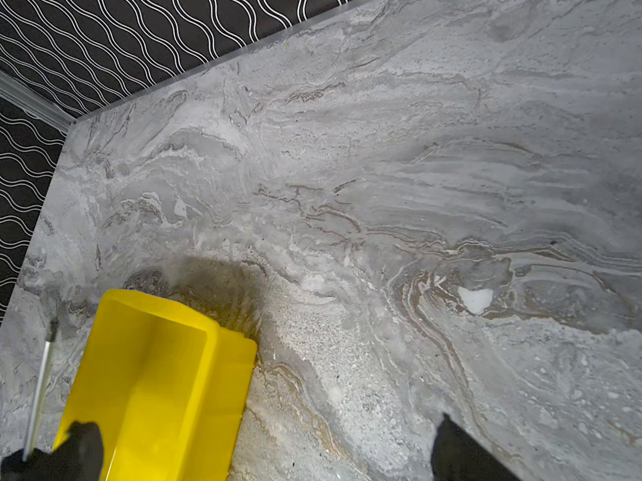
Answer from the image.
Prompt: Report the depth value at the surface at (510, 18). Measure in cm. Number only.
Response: 31.3

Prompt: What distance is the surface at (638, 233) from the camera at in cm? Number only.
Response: 23.4

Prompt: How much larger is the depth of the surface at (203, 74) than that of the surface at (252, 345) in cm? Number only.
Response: 19.5

